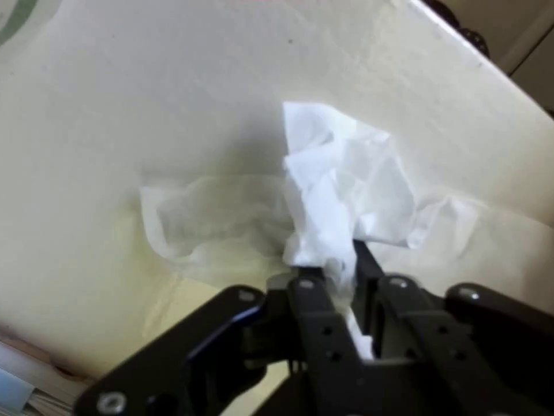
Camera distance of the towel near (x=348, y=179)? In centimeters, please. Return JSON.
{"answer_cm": 14.8}
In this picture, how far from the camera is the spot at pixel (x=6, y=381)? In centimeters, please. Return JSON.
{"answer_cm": 15.6}
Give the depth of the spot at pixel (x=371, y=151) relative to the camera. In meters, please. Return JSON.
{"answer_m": 0.150}
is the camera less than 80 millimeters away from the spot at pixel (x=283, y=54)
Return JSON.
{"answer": false}
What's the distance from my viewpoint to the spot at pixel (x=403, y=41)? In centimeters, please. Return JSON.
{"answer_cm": 14.4}
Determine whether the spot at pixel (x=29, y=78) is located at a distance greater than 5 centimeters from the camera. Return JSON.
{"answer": true}
